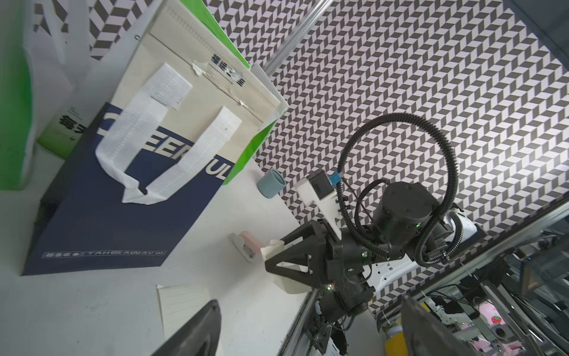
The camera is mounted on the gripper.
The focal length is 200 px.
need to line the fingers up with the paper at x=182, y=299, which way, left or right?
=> Hmm, left.
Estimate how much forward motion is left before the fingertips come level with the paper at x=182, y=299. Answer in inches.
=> Roughly 5.0 in.
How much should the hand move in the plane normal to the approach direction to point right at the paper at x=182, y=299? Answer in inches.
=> It's 6.7 in left and 6.7 in down.
